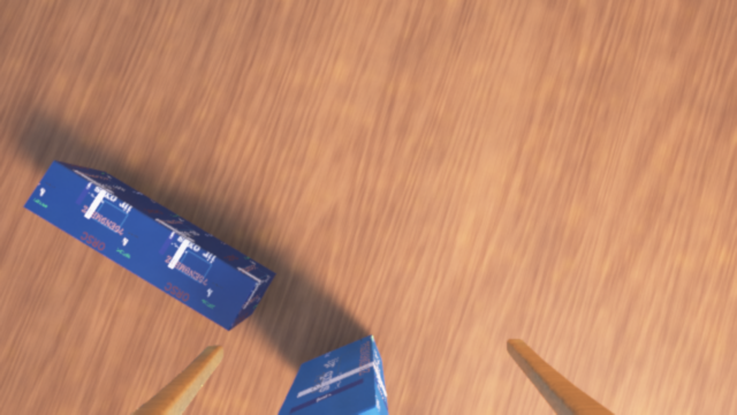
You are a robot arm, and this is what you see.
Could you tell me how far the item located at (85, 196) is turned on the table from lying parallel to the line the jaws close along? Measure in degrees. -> about 31°
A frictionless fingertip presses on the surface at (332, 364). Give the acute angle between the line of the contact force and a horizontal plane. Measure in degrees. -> about 0°
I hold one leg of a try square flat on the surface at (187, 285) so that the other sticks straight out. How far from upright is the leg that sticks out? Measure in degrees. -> about 0°
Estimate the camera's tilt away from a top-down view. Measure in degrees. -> about 4°
